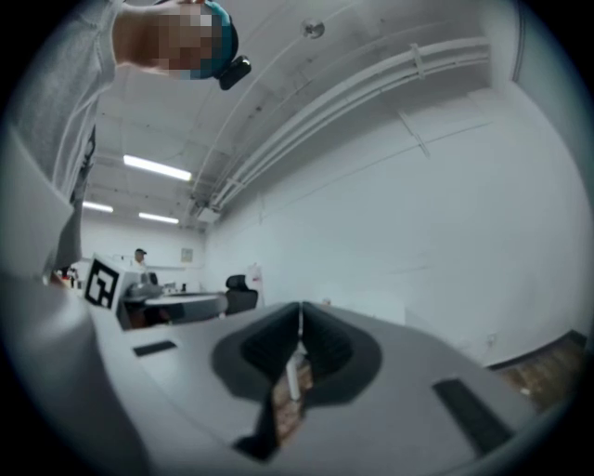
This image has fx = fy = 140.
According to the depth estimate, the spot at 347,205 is 1.36 m from the camera.
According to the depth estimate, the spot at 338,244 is 1.38 m from the camera.
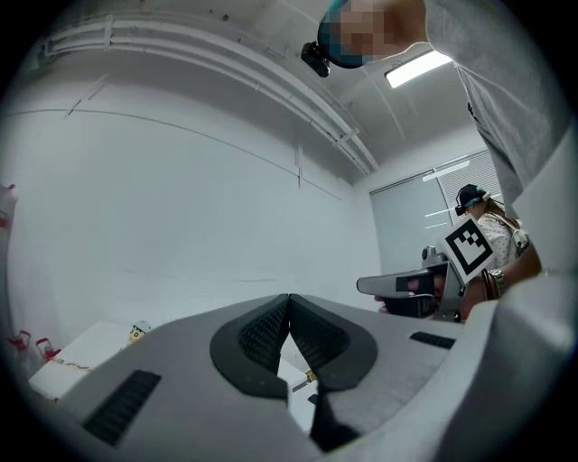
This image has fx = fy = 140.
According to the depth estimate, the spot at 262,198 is 1.07 m from the camera.
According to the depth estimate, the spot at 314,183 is 1.57 m from the camera.
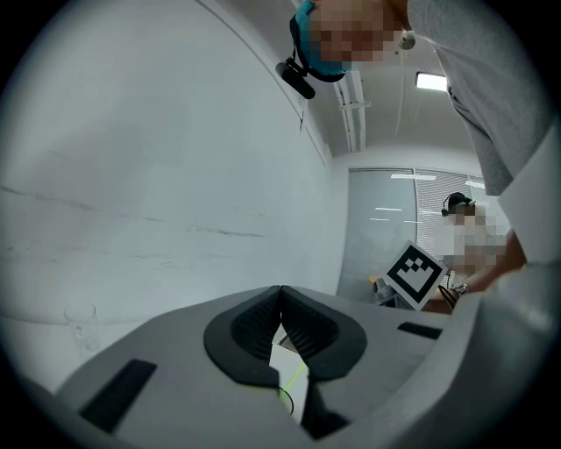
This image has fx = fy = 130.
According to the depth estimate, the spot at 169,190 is 0.31 m from the camera.
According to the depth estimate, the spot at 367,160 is 1.77 m from the camera.
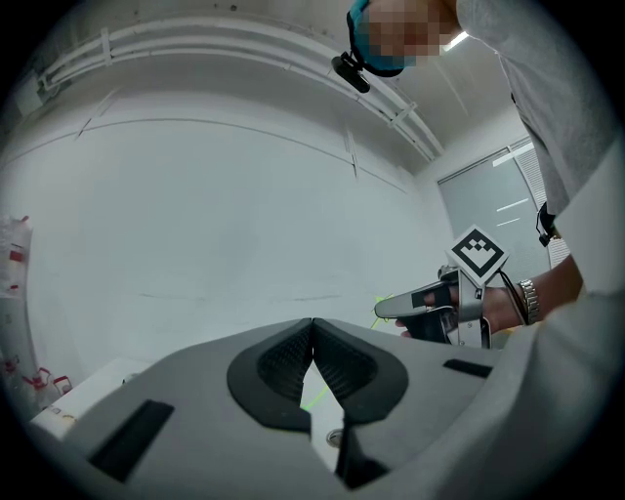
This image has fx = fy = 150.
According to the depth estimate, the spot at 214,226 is 0.60 m from the camera.
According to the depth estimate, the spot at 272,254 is 0.70 m from the camera.
